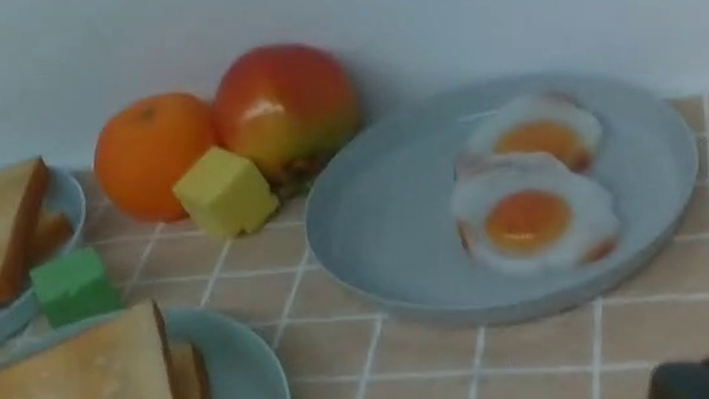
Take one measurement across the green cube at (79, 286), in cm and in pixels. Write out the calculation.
Physical span ≈ 3.4 cm
Opposite edges: (41, 303), (106, 276)
Apparent span = sqrt((106 - 41)^2 + (303 - 276)^2) = 70 px
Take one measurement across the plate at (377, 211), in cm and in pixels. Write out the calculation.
Physical span ≈ 18.3 cm
Opposite edges: (312, 249), (697, 153)
Apparent span = sqrt((697 - 312)^2 + (249 - 153)^2) = 397 px
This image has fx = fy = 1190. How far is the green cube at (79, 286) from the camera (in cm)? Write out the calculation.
Depth = focal length * physical span / apparent span = 1190 * 3.4 / 70 = 57.8 cm
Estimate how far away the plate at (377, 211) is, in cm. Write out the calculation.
Depth = focal length * physical span / apparent span = 1190 * 18.3 / 397 = 54.9 cm
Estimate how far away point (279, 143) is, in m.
0.62
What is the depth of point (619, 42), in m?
0.61
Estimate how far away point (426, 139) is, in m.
0.64
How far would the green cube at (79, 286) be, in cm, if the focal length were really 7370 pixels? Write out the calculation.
Depth = focal length * physical span / apparent span = 7370 * 3.4 / 70 = 358.0 cm
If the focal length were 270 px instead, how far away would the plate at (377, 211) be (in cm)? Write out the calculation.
Depth = focal length * physical span / apparent span = 270 * 18.3 / 397 = 12.4 cm
